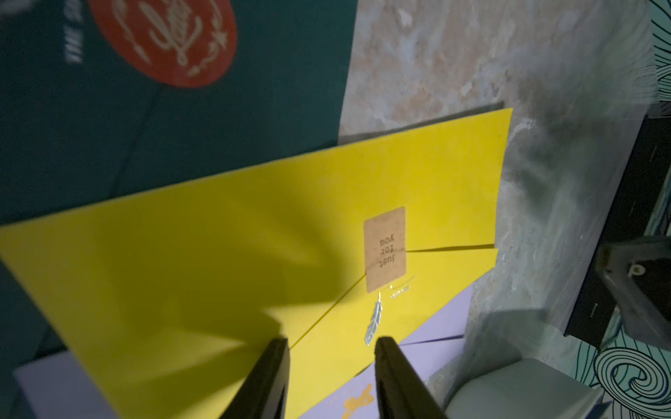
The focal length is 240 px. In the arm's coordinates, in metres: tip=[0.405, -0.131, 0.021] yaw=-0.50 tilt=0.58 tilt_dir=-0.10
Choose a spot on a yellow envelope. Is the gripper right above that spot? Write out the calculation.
Yellow envelope: at (166, 278)
Going straight down, the gripper lands at: (309, 316)
Error right in the image ≈ -0.052 m
Error up in the image ≈ 0.032 m
Image right, in the arm's axes = (cos(yaw), sin(yaw)) = (cos(-0.50), sin(-0.50)) = (0.878, -0.479)
Image up, in the arm's axes = (-sin(yaw), cos(yaw)) = (0.479, 0.878)
Move = error right × image right + error up × image up = -0.052 × (0.878, -0.479) + 0.032 × (0.479, 0.878) = (-0.030, 0.053) m
Target = tip + move = (0.405, -0.131) + (-0.030, 0.053) = (0.375, -0.078) m
Distance to move = √((-0.030)² + 0.053²) = 0.061 m
Lined up (within 0.02 m)? 0.061 ≥ 0.02, so no
